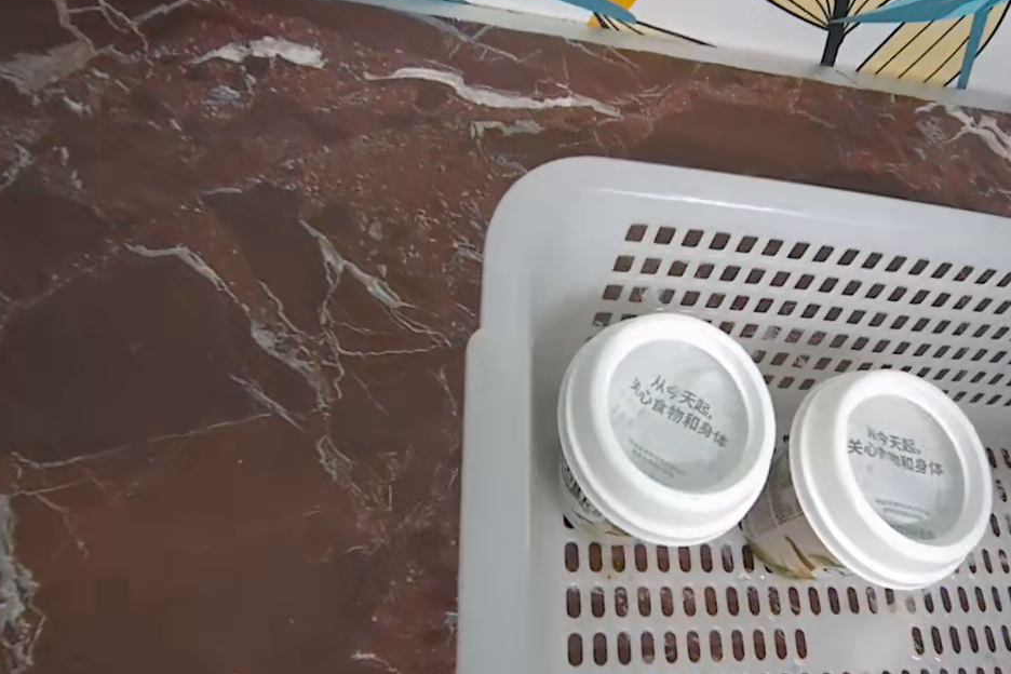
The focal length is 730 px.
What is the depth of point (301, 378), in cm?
28.9
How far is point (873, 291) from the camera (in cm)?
28.8
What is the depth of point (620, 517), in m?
0.22
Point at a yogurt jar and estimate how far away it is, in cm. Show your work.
Location: (871, 506)
Edges: (843, 571), (930, 384)
Size in the image = √((930 - 843)² + (571 - 384)²) = 206 px
Actual size ≈ 7.3 cm
Depth = focal length × actual size / size in the image = 730 × 7.3 / 206 = 25.9 cm
